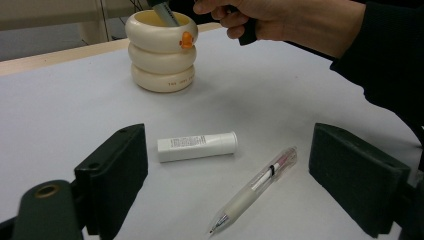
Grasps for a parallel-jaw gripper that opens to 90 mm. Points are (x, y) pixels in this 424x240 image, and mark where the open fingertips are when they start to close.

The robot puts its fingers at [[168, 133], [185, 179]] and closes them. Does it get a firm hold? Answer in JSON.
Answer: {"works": true}

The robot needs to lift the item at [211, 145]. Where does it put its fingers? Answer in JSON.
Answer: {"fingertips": [[160, 180], [194, 132]]}

